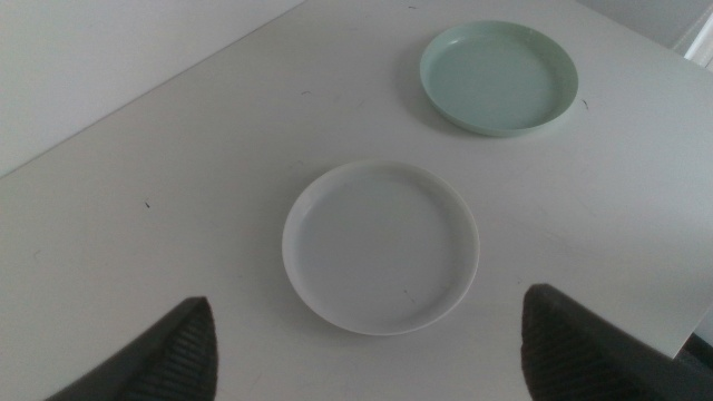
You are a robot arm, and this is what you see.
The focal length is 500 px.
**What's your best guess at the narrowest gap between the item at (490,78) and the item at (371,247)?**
9 centimetres.

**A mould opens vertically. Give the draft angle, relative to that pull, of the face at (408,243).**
88 degrees.

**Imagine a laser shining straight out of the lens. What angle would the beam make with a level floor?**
53 degrees.

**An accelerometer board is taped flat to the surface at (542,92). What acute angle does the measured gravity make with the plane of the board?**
87 degrees.

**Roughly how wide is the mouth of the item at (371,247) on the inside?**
19 centimetres.

